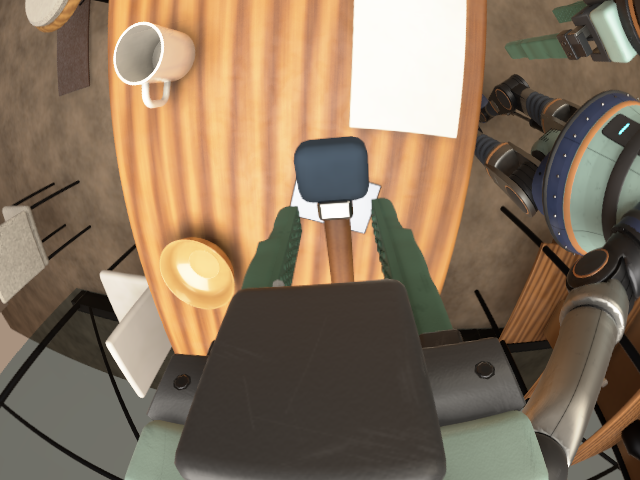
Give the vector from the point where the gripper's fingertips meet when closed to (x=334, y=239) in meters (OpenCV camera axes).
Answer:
(0.000, 0.014, 0.010)

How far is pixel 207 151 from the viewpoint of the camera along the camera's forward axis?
432 mm

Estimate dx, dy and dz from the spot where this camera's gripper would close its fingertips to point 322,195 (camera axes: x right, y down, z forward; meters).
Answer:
(-0.008, -0.010, -0.008)

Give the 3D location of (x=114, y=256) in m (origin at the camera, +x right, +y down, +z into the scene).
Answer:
(-1.569, 0.126, 1.903)

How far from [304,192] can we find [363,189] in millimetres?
32

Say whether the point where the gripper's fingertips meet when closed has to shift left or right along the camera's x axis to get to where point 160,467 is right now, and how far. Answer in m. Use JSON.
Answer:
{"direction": "left", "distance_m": 0.039}

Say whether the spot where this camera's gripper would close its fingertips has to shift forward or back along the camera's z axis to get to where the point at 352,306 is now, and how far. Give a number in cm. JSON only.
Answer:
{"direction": "back", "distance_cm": 12.3}

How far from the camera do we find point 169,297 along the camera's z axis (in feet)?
1.930

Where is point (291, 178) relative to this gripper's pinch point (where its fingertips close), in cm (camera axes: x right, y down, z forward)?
(-5.2, -8.0, 27.8)

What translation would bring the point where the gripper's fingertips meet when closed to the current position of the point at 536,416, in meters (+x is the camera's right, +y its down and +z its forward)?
(0.188, 0.174, 0.019)

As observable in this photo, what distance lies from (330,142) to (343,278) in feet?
0.294

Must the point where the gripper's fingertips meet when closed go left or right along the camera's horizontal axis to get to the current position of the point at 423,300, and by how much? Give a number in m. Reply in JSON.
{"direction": "right", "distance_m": 0.023}

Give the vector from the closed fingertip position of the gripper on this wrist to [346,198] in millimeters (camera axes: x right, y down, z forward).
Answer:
(6, -9, -7)

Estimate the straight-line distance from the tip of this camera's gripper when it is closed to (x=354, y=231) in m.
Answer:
0.310

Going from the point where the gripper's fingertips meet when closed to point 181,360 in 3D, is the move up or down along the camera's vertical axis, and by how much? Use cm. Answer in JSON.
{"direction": "down", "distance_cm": 4.4}

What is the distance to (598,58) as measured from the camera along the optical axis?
11.9 centimetres

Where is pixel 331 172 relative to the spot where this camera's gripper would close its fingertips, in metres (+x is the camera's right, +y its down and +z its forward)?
(-0.003, -0.021, -0.016)

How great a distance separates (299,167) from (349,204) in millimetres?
34

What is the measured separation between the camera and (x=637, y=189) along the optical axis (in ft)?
0.853

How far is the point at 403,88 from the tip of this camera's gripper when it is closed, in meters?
0.293
